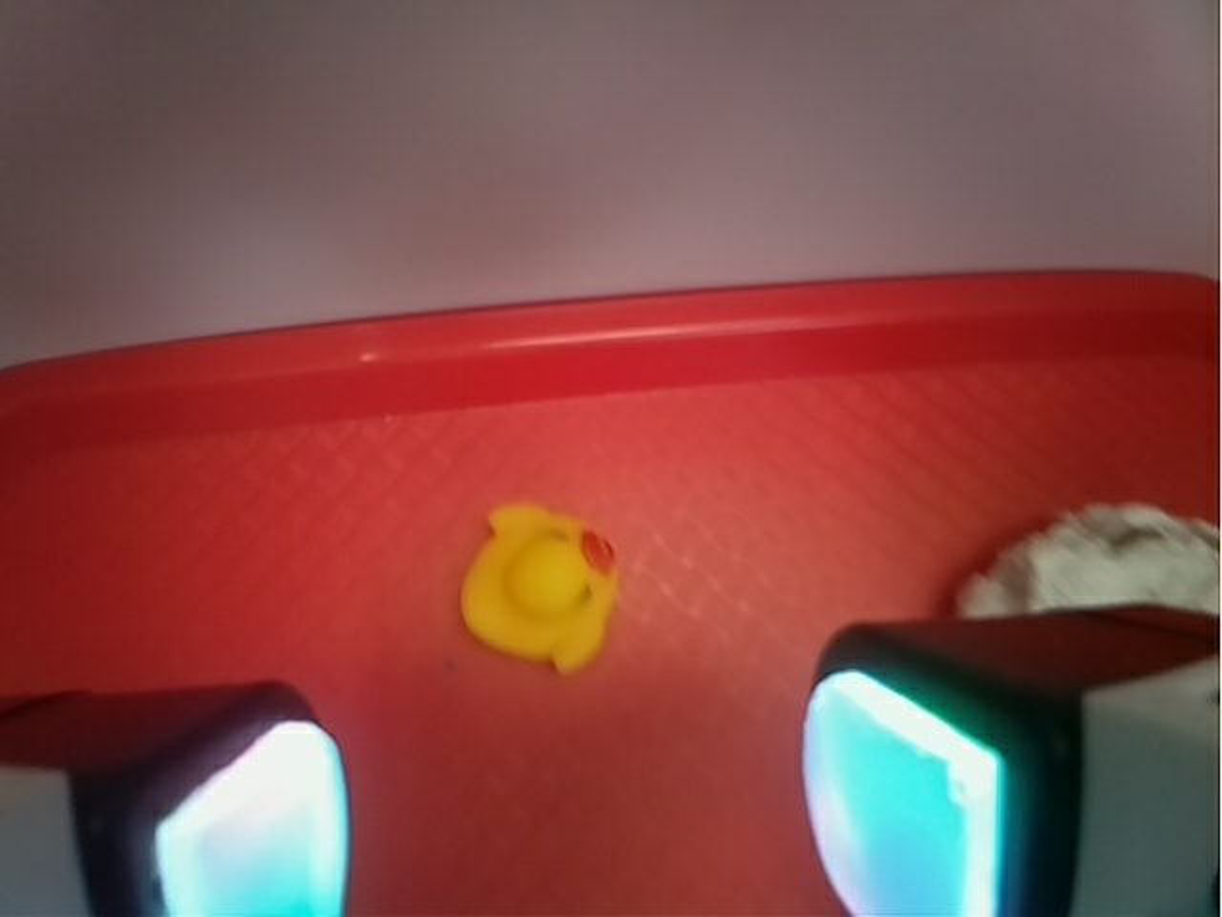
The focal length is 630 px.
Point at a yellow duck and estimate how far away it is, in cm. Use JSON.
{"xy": [541, 587], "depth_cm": 14.7}
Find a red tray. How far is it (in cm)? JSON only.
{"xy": [799, 459], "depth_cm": 16.5}
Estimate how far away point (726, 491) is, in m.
0.162
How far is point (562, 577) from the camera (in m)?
0.148
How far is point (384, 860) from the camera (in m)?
0.140
